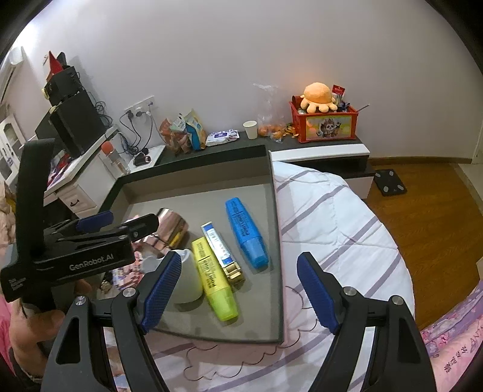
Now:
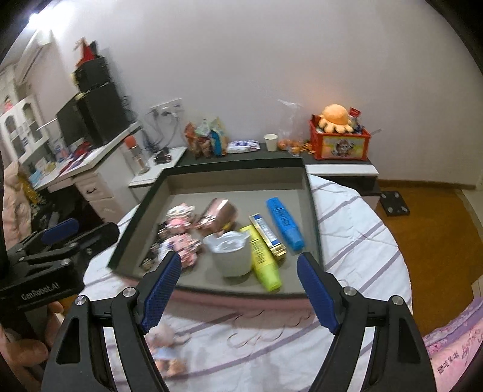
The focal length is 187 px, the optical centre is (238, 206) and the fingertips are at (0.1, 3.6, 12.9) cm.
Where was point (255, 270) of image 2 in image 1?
[206, 295]
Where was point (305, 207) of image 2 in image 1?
[271, 208]
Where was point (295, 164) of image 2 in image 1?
[259, 154]
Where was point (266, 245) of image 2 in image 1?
[218, 263]
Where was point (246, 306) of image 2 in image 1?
[199, 338]
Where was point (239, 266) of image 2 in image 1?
[186, 291]
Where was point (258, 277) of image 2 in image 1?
[210, 304]
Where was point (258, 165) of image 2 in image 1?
[219, 159]
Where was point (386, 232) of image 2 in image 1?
[381, 230]
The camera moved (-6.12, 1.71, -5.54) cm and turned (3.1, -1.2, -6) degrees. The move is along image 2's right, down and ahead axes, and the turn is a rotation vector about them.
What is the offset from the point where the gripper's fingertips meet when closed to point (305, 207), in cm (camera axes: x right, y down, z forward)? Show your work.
Match in image 1: (271, 208)
Lens distortion: too large to triangulate
Depth ≈ 28.9 cm
Right of the camera ≈ 10.9 cm
Down from the camera ≈ 0.1 cm
Offset = (right, down, depth) − fingertips = (10.9, 0.1, 28.9) − (0.1, 3.6, 12.9) = (10.8, -3.5, 16.0) cm
Between the fingers? no
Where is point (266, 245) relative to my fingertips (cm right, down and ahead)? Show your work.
Match in image 1: (218, 263)
Lens distortion: small
Without the rotation = (218, 263) rotated by (-3.1, 1.2, 6) degrees = (215, 272)
Disparity in x = 215 − 266 = -51 px
Pixels from centre = 215 − 238 = -23 px
Depth = (focal length × move right − pixels from centre × move ahead) / disparity = (187 × (-6.12) − (-23) × (-5.54)) / (-51) = (-1144.44 − 127.42) / (-51) = -1271.86 / (-51) = 24.9 cm
Right of the camera = (x − centre x) × depth / focal length = (266 − 238) × 24.9 / 187 = 3.7 cm
Down from the camera = (y − centre y) × depth / focal length = (245 − 206) × 24.9 / 187 = 5.2 cm
Offset = (right, down, depth) − fingertips = (3.7, 5.2, 24.9) − (0.1, 3.6, 12.9) = (3.6, 1.6, 12.0) cm
Between the fingers? no
